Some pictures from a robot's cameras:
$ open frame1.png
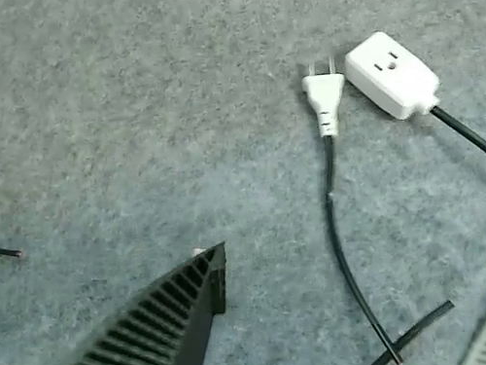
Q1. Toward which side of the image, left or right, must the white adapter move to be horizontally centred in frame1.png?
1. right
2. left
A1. 2.

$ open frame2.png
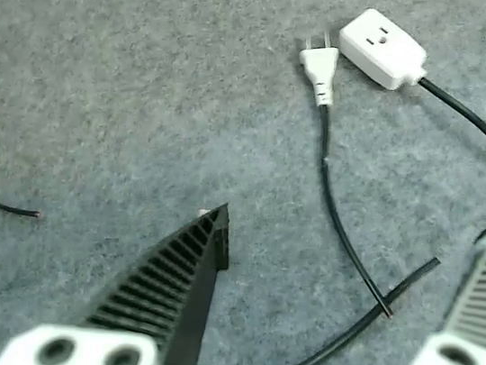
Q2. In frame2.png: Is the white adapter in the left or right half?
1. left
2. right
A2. 2.

